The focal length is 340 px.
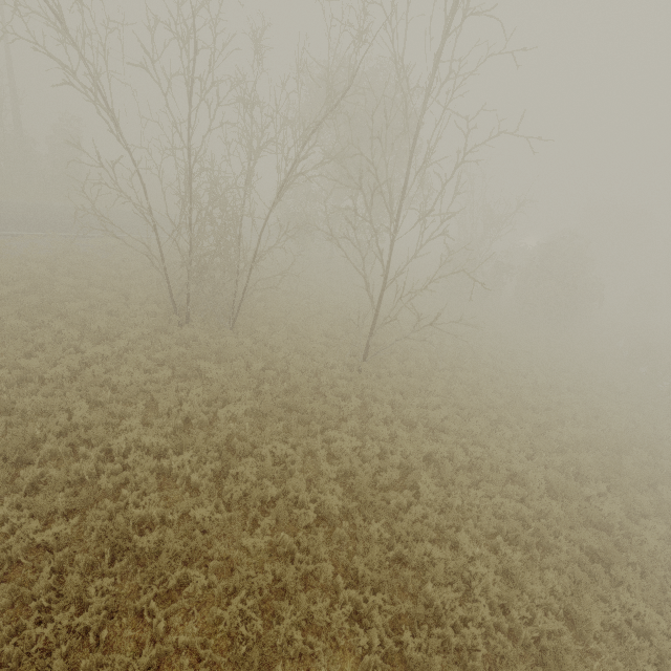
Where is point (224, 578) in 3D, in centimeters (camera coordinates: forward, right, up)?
(644, -212, -466)

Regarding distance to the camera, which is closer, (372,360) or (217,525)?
(217,525)

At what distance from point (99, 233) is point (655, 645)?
28517 millimetres

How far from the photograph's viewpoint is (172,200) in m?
34.2

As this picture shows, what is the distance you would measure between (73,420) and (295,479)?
18.4 ft

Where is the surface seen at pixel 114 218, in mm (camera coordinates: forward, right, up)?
(24156, -15890, 8417)

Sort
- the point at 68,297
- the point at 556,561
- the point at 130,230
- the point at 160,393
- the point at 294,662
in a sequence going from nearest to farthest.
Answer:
the point at 294,662 < the point at 556,561 < the point at 160,393 < the point at 68,297 < the point at 130,230

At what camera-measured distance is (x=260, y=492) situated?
7766 mm

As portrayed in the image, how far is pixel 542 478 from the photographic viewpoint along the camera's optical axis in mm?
10945

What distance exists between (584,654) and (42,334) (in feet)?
53.9

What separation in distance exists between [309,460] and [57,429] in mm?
6142

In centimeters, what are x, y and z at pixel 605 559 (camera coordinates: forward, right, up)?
(891, 717, -594)

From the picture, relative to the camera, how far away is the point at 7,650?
187 inches

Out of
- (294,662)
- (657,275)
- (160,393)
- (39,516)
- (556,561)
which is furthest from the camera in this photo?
(657,275)

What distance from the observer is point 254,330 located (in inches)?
593

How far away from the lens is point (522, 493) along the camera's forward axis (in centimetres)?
985

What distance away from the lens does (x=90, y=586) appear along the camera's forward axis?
5.53 m

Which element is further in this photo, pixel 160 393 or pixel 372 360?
pixel 372 360

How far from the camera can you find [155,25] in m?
10.1

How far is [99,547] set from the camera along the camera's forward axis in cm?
582

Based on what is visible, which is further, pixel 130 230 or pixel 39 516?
pixel 130 230
